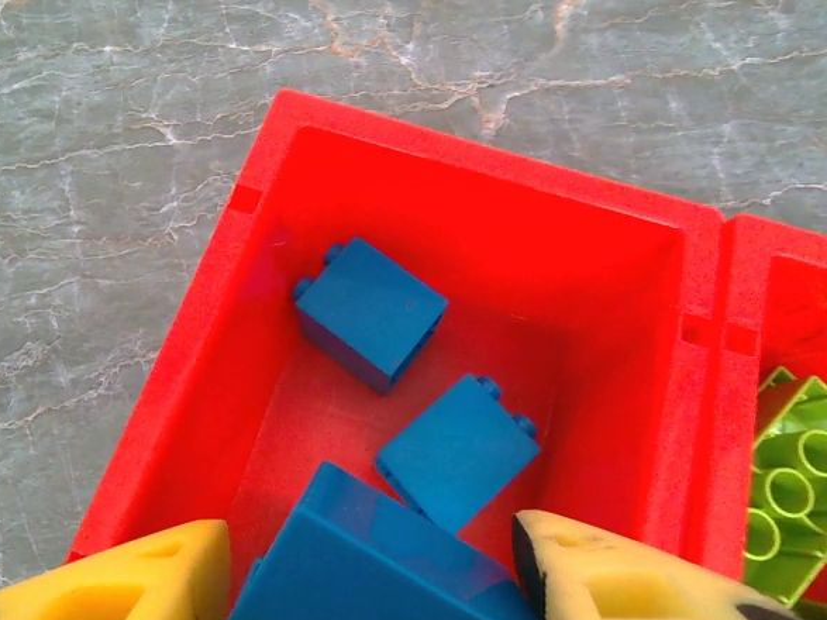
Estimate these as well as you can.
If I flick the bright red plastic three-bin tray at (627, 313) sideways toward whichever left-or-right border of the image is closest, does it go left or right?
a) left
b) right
b)
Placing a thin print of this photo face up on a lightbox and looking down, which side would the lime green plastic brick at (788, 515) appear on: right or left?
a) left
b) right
b)
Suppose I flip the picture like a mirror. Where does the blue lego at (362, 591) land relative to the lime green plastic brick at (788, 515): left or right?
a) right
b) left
a)
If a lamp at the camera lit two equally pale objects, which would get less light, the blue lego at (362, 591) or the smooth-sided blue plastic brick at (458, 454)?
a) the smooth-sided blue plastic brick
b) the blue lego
a)
